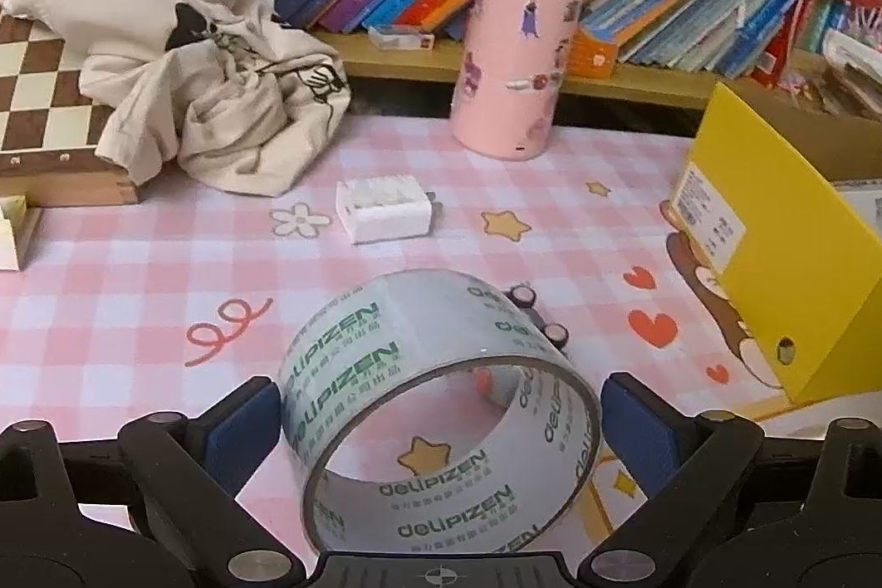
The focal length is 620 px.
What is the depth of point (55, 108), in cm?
34.3
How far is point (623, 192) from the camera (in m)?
0.51
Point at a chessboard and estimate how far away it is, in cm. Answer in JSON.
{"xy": [19, 100], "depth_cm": 33.8}
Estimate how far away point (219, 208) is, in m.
0.40
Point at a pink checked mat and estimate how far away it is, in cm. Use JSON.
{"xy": [110, 310], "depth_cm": 30.8}
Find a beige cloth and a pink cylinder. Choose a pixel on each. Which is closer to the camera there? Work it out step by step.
Beige cloth: at (177, 59), depth ≈ 35.7 cm
Pink cylinder: at (517, 51), depth ≈ 45.7 cm
Depths: 35.7 < 45.7
Closer to the camera: beige cloth
